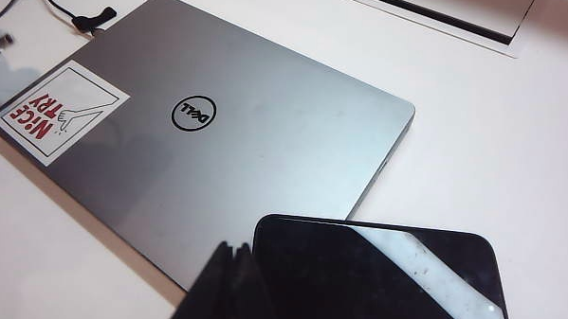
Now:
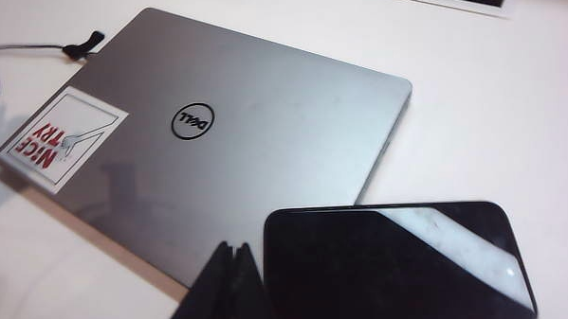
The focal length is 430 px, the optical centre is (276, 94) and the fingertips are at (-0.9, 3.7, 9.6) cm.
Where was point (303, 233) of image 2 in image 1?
[294, 241]
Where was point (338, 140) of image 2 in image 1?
[337, 154]
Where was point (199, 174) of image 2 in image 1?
[195, 168]
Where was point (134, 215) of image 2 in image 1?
[126, 200]
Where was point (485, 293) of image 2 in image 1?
out of view
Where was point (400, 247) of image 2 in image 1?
[385, 269]
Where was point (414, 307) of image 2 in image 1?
out of view
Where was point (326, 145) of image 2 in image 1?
[325, 157]
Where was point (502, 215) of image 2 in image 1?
[489, 251]
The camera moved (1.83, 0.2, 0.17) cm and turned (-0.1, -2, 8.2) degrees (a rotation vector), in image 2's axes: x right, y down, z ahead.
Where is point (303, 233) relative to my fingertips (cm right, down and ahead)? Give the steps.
Same point in image 1: (294, 241)
Lens distortion: small
With the camera's turn undone = (294, 241) rotated by (0.1, 2, -8.2) degrees = (330, 235)
Disparity in x = 330 - 303 = 27 px
Pixels from centre = 330 - 276 = 54 px
Depth = (focal length * move right - pixels from centre * move ahead) / disparity = (430 * 1.83 - 54 * 0.17) / 27 = (786.9 - 9.18) / 27 = 777.72 / 27 = 28.8 cm
Right of the camera = (x - centre x) * depth / focal length = (303 - 276) * 28.8 / 430 = 1.8 cm
Down from the camera = (y - centre y) * depth / focal length = (233 - 94) * 28.8 / 430 = 9.3 cm
Offset = (right, down, depth) - fingertips = (1.8, 9.3, 28.8) - (-0.9, 3.7, 9.6) = (2.7, 5.6, 19.2) cm
Between the fingers? no
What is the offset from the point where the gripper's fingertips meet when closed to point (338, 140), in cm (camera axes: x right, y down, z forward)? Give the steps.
Same point in image 1: (337, 154)
Lens distortion: small
With the camera's turn undone = (337, 154) rotated by (0.1, 2, -8.2) degrees = (360, 143)
Disparity in x = 360 - 338 = 22 px
Pixels from centre = 360 - 276 = 84 px
Depth = (focal length * move right - pixels from centre * move ahead) / disparity = (430 * 1.83 - 84 * 0.17) / 22 = (786.9 - 14.28) / 22 = 772.62 / 22 = 35.1 cm
Right of the camera = (x - centre x) * depth / focal length = (338 - 276) * 35.1 / 430 = 5.1 cm
Down from the camera = (y - centre y) * depth / focal length = (140 - 94) * 35.1 / 430 = 3.8 cm
Offset = (right, down, depth) - fingertips = (5.1, 3.8, 35.1) - (-0.9, 3.7, 9.6) = (6.0, 0.1, 25.5) cm
Between the fingers? no
